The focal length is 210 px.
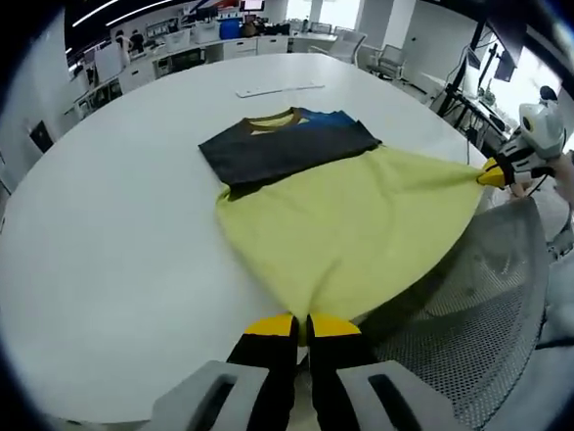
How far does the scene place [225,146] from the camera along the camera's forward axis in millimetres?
353

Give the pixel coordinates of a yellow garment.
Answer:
[343,218]

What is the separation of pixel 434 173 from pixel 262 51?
2529 millimetres

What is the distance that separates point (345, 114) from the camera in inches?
17.59

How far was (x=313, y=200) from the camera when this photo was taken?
0.774 ft

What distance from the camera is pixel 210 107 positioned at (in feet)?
1.53

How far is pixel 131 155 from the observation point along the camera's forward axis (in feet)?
1.16

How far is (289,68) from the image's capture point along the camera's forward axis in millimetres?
723

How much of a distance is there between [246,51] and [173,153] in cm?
226.4

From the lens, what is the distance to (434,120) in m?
0.57

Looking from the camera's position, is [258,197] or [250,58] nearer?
[258,197]

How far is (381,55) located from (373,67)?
33.8 centimetres

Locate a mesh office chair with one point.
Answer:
(473,312)

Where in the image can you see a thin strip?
(277, 86)

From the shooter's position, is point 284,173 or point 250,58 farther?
point 250,58

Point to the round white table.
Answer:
(106, 215)

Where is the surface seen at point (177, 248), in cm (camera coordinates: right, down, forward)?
(-14.3, 4.1, 24.0)

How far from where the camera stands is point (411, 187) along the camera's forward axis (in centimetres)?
22.6

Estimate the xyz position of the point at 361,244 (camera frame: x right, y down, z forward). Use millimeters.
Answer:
(66, 25, 174)

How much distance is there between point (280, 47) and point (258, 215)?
2617 millimetres

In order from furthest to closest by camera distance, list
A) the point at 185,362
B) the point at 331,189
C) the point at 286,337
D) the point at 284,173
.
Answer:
the point at 284,173
the point at 331,189
the point at 185,362
the point at 286,337
